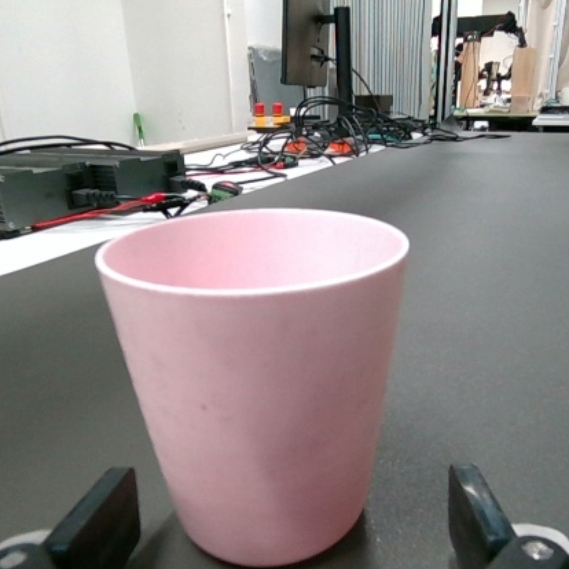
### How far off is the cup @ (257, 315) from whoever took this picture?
Its depth is about 0.098m.

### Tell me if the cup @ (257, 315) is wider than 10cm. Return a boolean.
false

